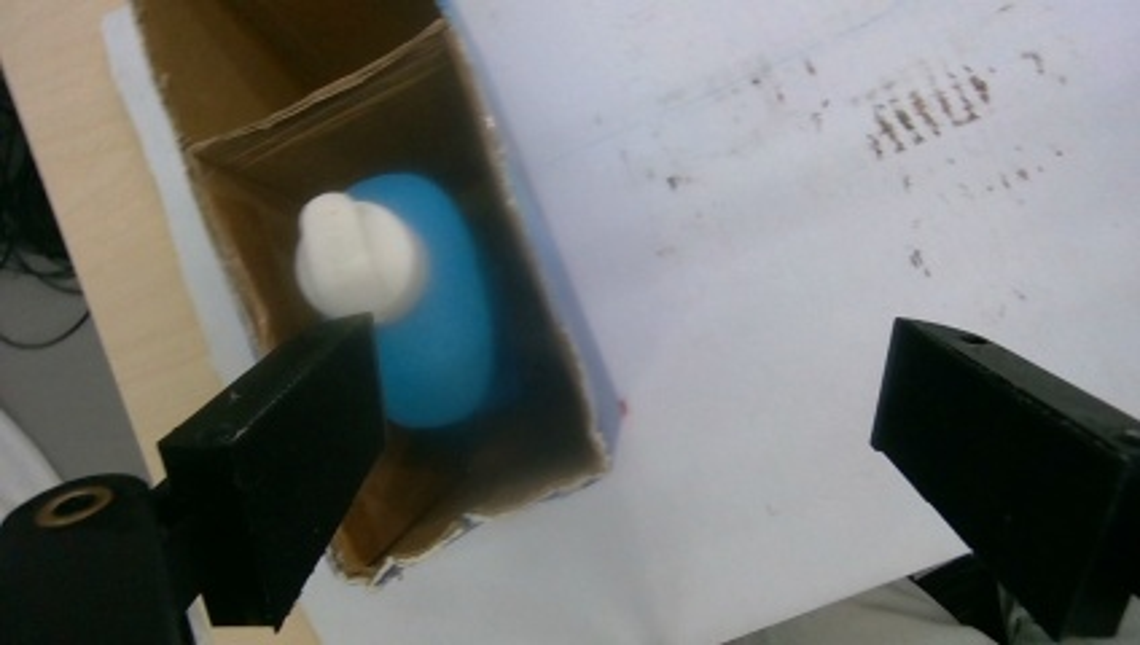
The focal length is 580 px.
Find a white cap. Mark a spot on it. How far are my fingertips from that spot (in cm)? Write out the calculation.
Where the fingertips would meet: at (623, 356), depth ≈ 11.2 cm
White cap: at (353, 253), depth ≈ 14.6 cm
Ahead = object depth − fingertip depth = 14.6 − 11.2 = 3.4 cm
Right of the fingertips ≈ -6.5 cm
Down from the fingertips ≈ -2.4 cm
Total distance = √(ahead² + right² + down²) = √(3.4² + (-6.5)² + (-2.4)²) = 7.7 cm
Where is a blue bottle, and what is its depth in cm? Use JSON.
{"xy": [439, 315], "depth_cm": 16.9}
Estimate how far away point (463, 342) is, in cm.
17.7
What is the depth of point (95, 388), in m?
1.043
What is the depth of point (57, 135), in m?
0.391
